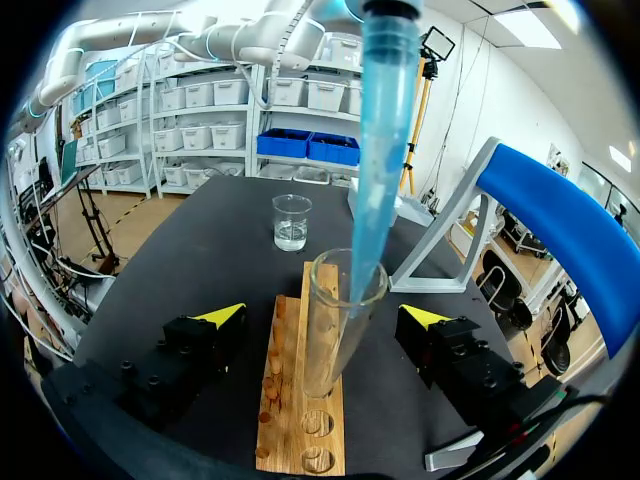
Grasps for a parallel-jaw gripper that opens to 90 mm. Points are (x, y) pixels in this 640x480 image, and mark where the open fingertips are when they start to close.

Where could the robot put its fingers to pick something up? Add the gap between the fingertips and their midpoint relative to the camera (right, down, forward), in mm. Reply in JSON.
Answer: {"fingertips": [[266, 217], [315, 220]], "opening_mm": 85, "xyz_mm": [-57, -25, 357]}

